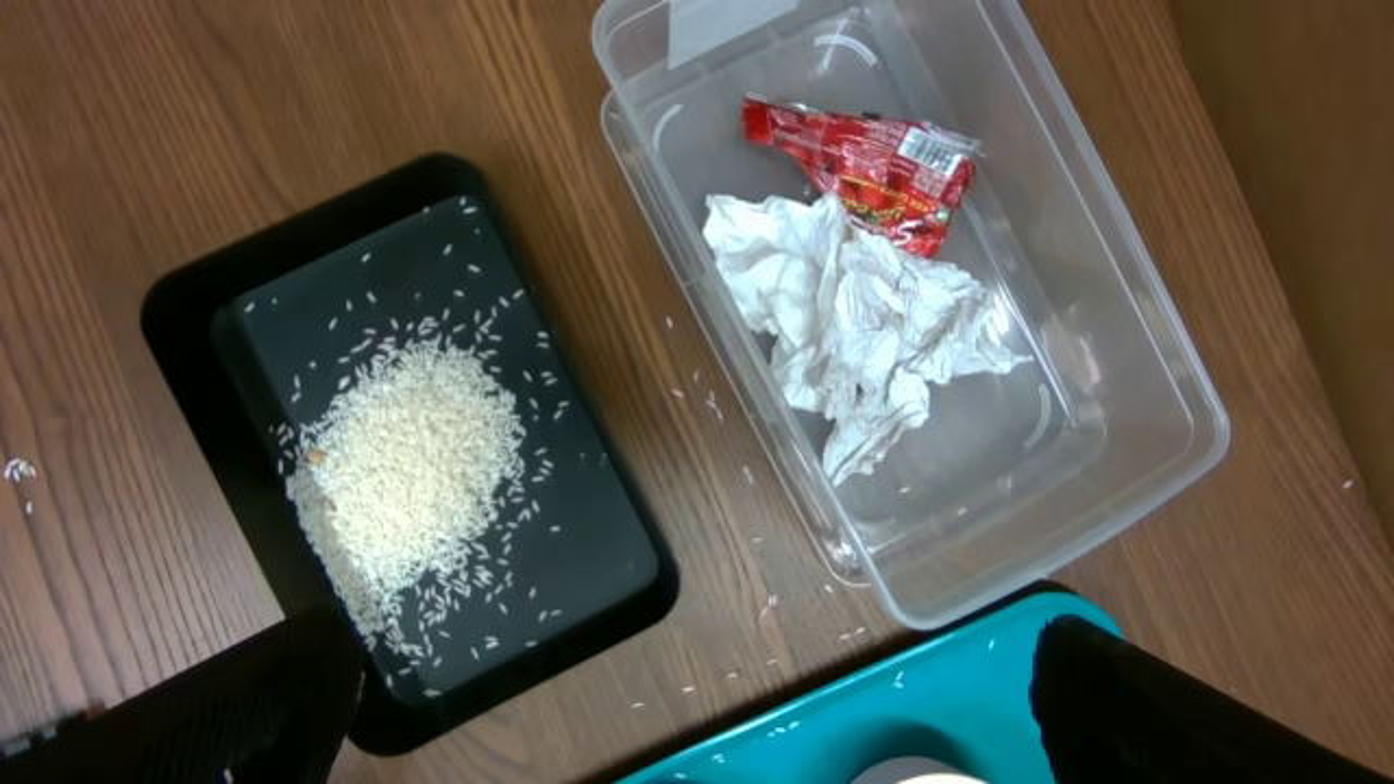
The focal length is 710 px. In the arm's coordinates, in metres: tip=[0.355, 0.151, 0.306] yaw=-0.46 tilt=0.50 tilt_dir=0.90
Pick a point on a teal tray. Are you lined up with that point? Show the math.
Teal tray: at (874, 708)
Where the gripper would land: (633, 472)
Offset right in the picture ≈ 0.142 m
Offset up in the picture ≈ -0.137 m
Picture right, in the arm's axes = (cos(yaw), sin(yaw)) = (cos(-0.46), sin(-0.46)) = (0.896, -0.444)
Picture up, in the arm's axes = (-sin(yaw), cos(yaw)) = (0.444, 0.896)
Move = offset right × picture right + offset up × picture up = 0.142 × (0.896, -0.444) + (-0.137) × (0.444, 0.896) = (0.066, -0.186) m
New position = tip + move = (0.355, 0.151) + (0.066, -0.186) = (0.421, -0.035) m
Distance to move = √(0.066² + (-0.186)²) = 0.197 m
Lined up (within 0.02 m)? 0.197 ≥ 0.02, so no
